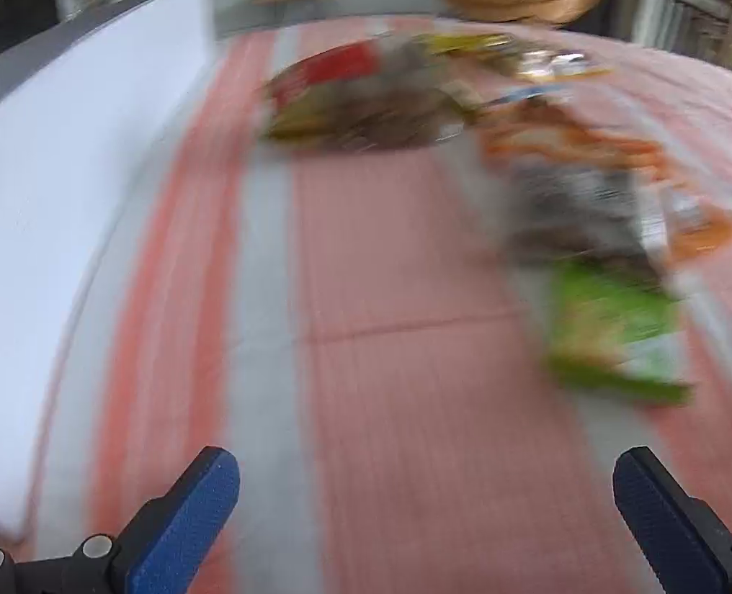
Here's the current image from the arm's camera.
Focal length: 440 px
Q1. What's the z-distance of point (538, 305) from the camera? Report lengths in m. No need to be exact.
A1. 0.17m.

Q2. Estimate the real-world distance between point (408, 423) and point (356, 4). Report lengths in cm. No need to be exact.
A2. 281cm.

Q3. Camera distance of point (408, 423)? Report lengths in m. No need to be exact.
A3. 0.14m.

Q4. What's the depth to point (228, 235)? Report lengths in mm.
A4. 214mm.

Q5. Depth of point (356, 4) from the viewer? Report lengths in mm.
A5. 2285mm.

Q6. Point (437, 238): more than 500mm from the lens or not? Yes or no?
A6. No.

